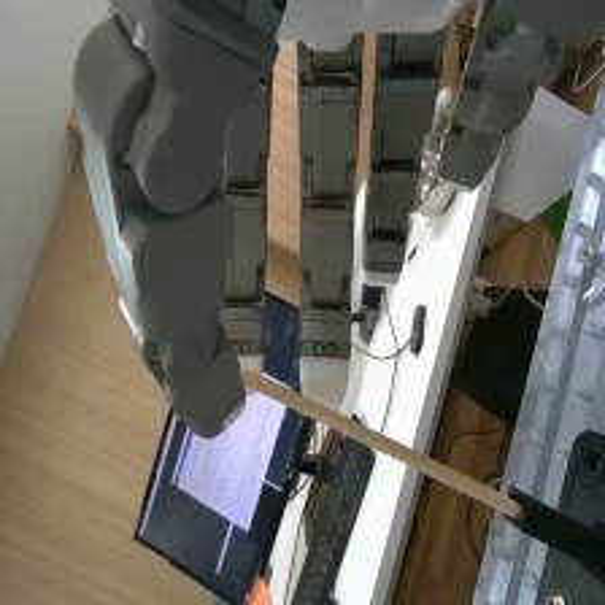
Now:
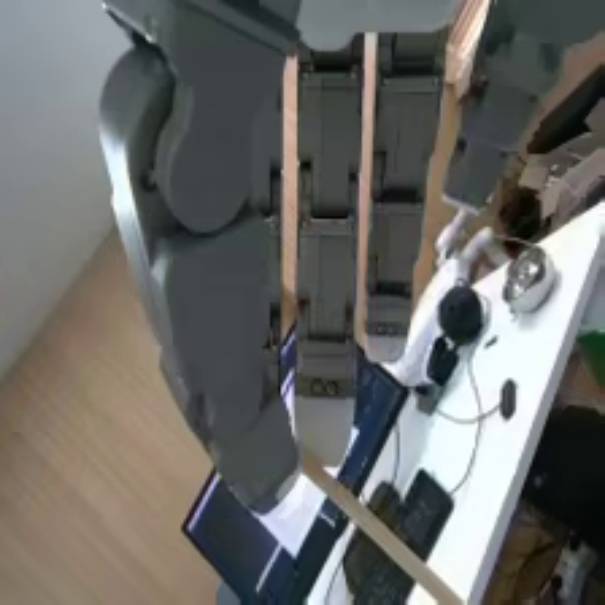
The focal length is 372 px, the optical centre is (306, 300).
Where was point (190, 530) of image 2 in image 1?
[142, 535]
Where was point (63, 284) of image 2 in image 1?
[18, 298]
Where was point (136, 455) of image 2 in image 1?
[133, 436]
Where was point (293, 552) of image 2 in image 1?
[245, 527]
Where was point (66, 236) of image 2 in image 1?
[1, 250]
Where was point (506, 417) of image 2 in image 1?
[415, 352]
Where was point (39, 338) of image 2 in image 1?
[10, 359]
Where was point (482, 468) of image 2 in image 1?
[396, 414]
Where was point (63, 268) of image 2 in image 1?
[11, 283]
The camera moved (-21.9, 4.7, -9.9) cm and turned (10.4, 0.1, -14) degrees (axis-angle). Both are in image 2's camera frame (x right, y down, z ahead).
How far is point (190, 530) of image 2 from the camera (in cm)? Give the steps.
Same point in image 1: (142, 535)
Lens distortion: small, but non-square pixels can throw off triangulation
Depth by eye: about 90.0 cm
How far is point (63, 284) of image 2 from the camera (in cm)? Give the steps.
Same point in image 1: (18, 298)
Lens distortion: small
With the camera's turn undone = (18, 298) rotated by (-10.4, -0.1, 14) degrees = (18, 295)
Shift in x = 18 - 63 = -45 px
Pixels from centre = 18 - 306 = -288 px
Depth = (focal length * move right - pixels from centre * move ahead) / shift = (372 * (-21.9) - (-288) * (-9.9)) / (-45) = (-8146.8 - 2851.2) / (-45) = -10998 / (-45) = 244.4 cm
